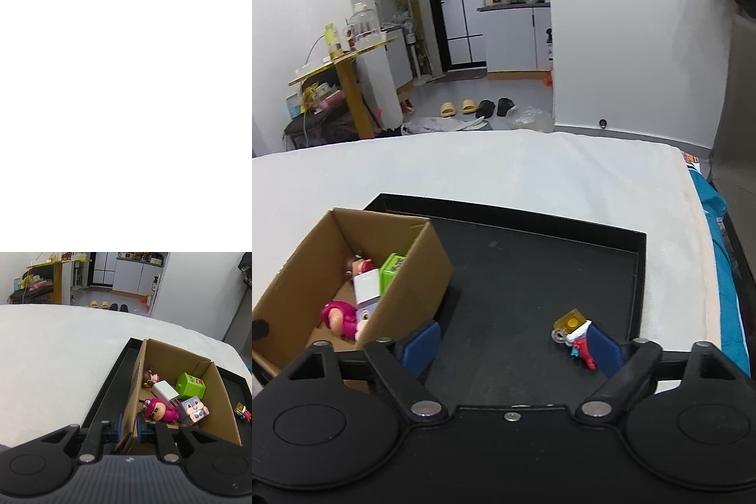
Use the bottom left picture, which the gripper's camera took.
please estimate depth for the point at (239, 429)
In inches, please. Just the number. 10.7
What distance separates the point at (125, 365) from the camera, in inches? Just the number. 14.5
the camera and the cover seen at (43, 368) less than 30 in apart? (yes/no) Yes
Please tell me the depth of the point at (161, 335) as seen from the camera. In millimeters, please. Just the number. 535
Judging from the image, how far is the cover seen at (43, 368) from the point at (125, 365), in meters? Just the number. 0.208
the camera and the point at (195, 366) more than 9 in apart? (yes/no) Yes
